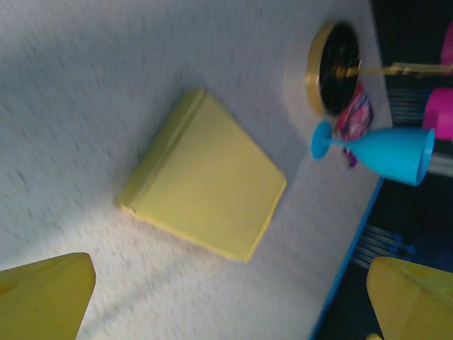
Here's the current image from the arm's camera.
If I wanted my jaws lined up with the paper box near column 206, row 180, how far would I slide sideways? Give it in cm. Reply in plain English. 2.6 cm left, approximately.
Along the gripper's pointing direction, would the paper box lie beyond a 40 cm advance? Write 1 for yes and 0 for no. 0
